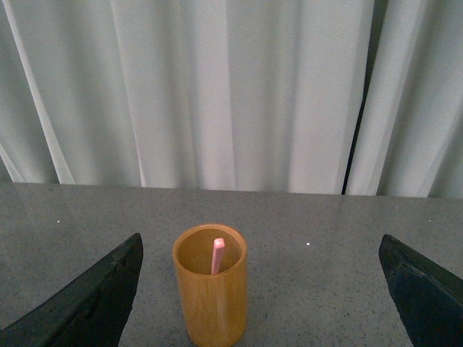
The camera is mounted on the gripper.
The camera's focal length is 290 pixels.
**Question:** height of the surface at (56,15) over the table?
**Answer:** About 0.353 m

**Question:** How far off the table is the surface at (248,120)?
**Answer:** About 0.166 m

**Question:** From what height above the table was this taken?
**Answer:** About 0.345 m

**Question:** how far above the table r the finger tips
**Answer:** About 0.276 m

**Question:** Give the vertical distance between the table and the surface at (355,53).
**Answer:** About 0.290 m

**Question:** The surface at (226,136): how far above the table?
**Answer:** About 0.133 m

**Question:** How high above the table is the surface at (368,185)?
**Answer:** About 0.026 m

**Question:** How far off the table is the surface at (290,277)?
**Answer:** About 0.000 m

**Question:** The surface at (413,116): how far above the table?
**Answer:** About 0.171 m

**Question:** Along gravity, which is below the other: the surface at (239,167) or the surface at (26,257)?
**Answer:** The surface at (26,257)

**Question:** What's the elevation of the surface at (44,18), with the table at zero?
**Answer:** About 0.348 m

